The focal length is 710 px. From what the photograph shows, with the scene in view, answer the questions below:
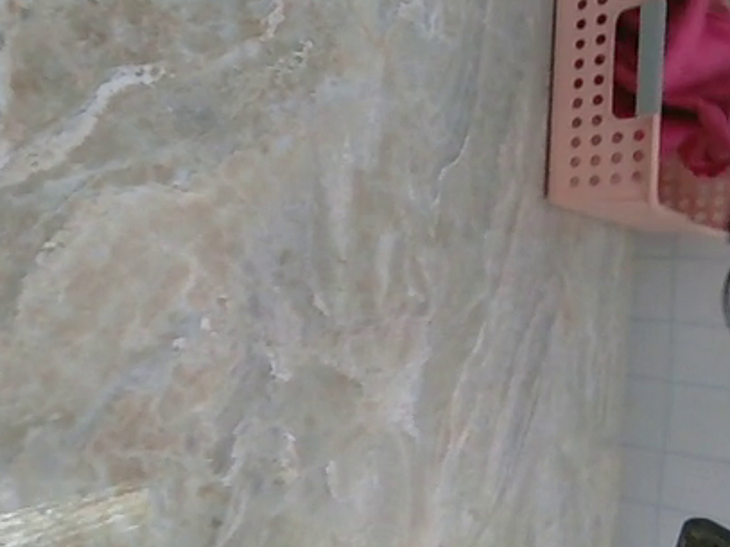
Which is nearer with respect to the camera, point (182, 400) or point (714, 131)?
point (182, 400)

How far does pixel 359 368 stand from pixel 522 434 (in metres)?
0.225

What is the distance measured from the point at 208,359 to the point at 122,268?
57mm

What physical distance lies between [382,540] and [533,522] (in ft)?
0.717

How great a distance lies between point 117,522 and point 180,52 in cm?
18.5

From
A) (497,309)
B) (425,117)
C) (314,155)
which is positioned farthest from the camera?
(497,309)

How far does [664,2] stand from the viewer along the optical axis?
51.1cm

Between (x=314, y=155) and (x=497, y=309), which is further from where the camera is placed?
(x=497, y=309)

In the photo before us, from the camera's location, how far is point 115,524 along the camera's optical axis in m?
0.258

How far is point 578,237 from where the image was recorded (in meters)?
0.625

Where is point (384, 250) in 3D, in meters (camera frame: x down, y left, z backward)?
(-0.012, -0.010, -0.393)

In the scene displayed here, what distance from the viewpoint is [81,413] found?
0.246 m

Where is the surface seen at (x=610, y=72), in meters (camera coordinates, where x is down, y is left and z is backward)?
(-0.144, -0.176, -0.527)

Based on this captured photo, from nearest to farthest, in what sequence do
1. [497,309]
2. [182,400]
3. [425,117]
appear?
[182,400] < [425,117] < [497,309]

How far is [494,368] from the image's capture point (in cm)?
50.5

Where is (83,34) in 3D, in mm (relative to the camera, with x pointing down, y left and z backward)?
(-83, 99, -245)

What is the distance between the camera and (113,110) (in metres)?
0.256

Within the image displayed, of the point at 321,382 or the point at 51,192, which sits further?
the point at 321,382

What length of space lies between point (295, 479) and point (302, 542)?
0.114 feet

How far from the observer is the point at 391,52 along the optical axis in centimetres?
39.4

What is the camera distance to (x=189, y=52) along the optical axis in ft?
0.927

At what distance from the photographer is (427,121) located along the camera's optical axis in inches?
16.71

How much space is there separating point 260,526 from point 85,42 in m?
0.219
